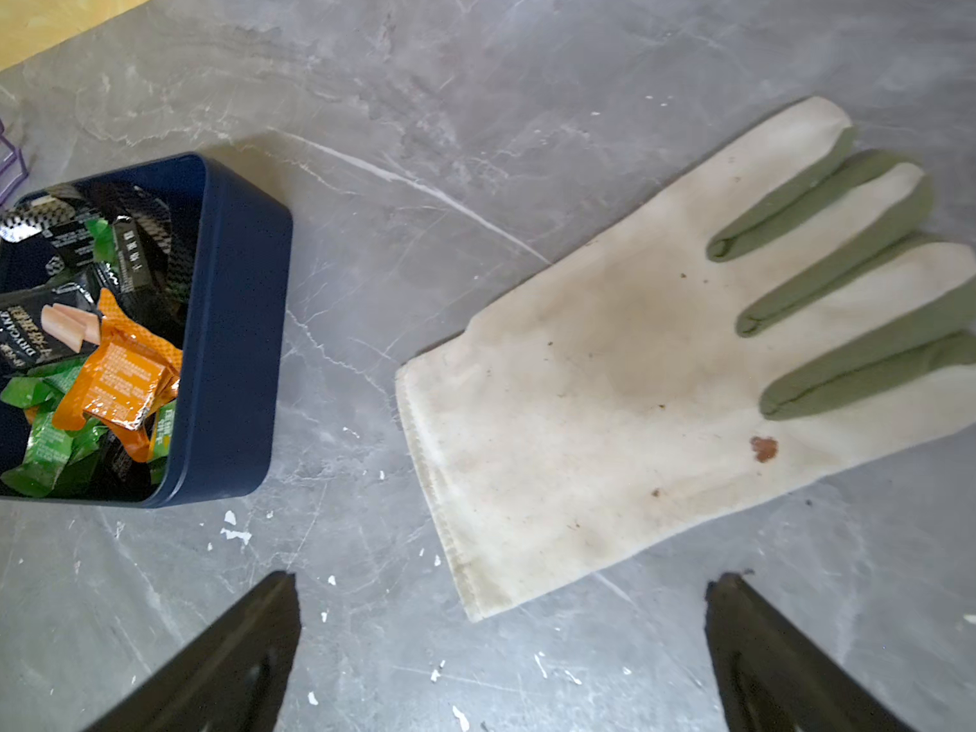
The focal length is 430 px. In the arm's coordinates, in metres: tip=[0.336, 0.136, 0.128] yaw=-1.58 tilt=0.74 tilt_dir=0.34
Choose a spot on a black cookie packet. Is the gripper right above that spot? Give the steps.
Black cookie packet: pixel (3, 315)
Spot straight below the gripper: (570, 522)
Gap right in the image: about -0.325 m
Gap up in the image: about 0.103 m
Image right, in the arm's axes = (cos(yaw), sin(yaw)) = (cos(-1.58), sin(-1.58)) = (-0.009, -1.000)
Image up, in the arm's axes = (-sin(yaw), cos(yaw)) = (1.000, -0.009)
Move = gap right * image right + gap up * image up = -0.325 * (-0.009, -1.000) + 0.103 * (1.000, -0.009) = (0.106, 0.324) m
Target = tip + move = (0.336, 0.136) + (0.106, 0.324) = (0.442, 0.460) m
Distance to move = sqrt(0.106^2 + 0.324^2) = 0.341 m
Lined up (within 0.02 m)? 0.341 >= 0.02, so no
